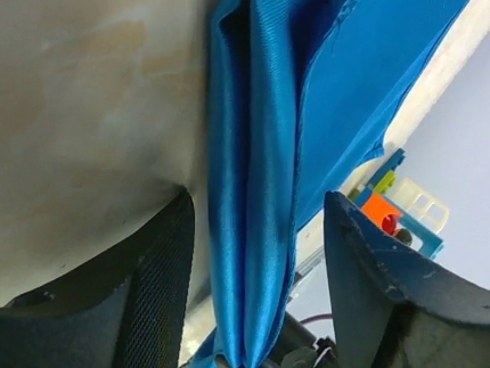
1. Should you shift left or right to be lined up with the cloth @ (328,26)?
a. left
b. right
b
